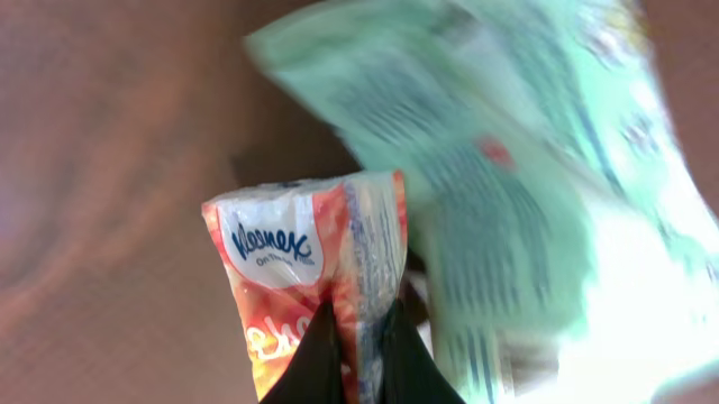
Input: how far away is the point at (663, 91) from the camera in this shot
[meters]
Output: 0.099 m
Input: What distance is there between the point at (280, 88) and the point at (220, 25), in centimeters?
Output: 2.6 cm
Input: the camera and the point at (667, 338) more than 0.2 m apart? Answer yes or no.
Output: No
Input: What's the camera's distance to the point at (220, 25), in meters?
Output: 0.110 m
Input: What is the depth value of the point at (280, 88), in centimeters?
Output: 11.1 cm
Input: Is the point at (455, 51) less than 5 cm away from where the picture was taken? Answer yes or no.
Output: No
